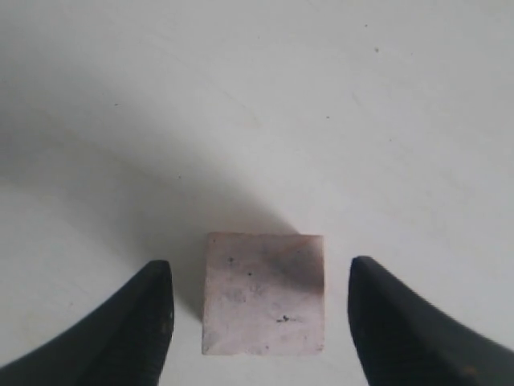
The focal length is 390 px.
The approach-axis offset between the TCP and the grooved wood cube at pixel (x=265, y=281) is 1.1 cm.
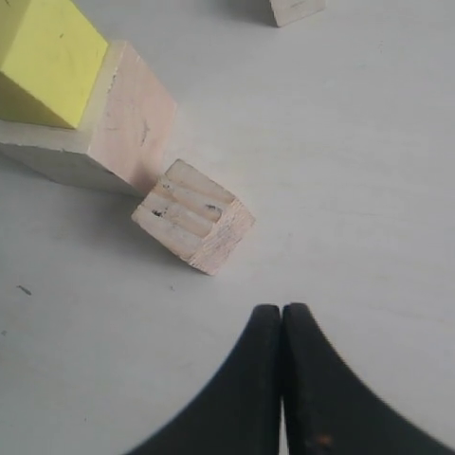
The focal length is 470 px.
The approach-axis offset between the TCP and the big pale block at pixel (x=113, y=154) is 19.4 cm.
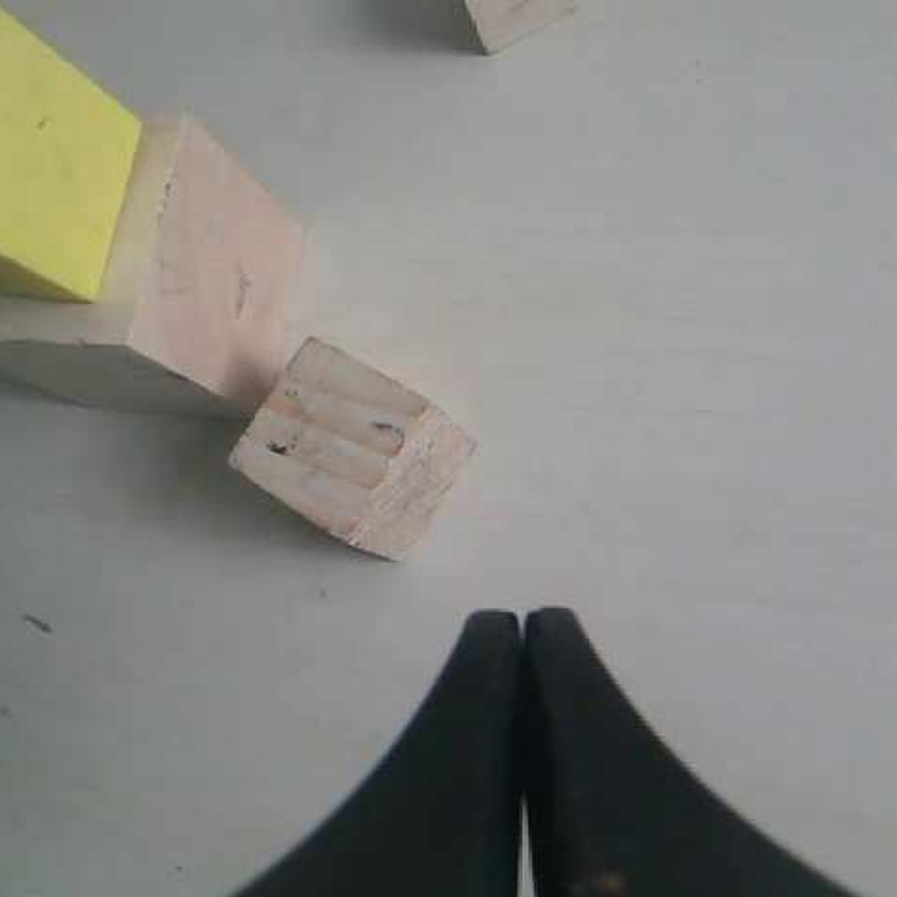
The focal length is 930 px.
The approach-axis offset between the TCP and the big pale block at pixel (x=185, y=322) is 19.6 cm.
